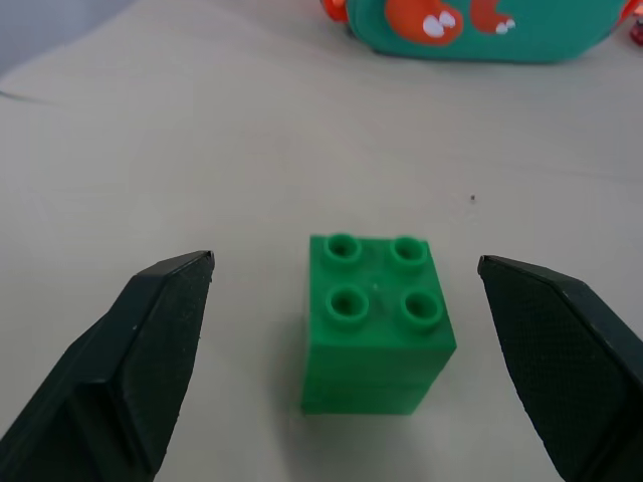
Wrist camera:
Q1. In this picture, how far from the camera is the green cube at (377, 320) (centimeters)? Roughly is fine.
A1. 9 cm

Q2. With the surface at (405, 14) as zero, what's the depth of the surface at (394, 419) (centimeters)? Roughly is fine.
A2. -16 cm

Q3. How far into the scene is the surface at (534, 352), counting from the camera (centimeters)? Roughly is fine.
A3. 8 cm

